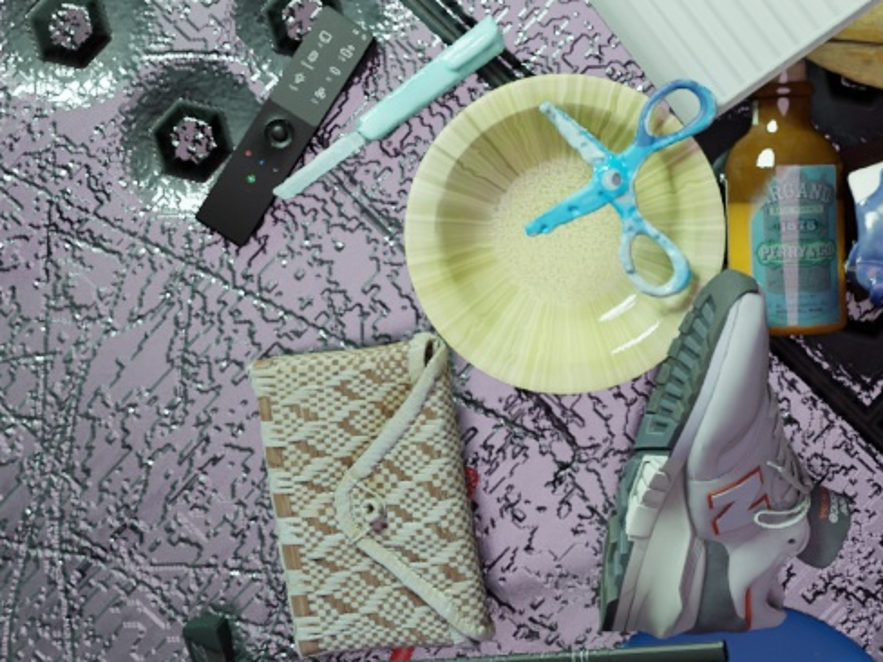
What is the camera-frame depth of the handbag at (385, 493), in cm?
96.6
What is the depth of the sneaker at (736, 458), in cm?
94.8
